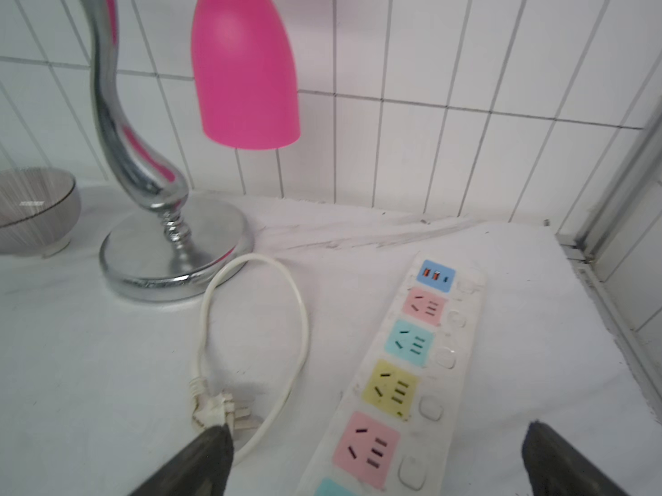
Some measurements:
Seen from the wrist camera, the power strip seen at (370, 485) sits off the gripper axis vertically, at 3.8in down.
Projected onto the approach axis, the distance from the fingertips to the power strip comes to 1.7in.
